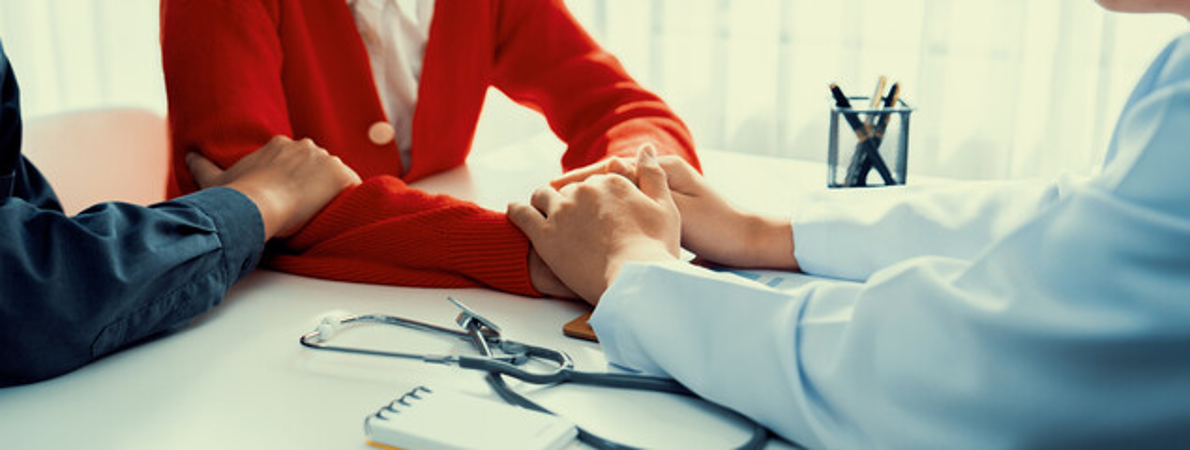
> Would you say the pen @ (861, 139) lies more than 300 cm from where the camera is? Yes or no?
No
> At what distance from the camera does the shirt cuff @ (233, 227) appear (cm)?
Roughly 157 cm
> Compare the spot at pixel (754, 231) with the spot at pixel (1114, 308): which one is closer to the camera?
The spot at pixel (1114, 308)
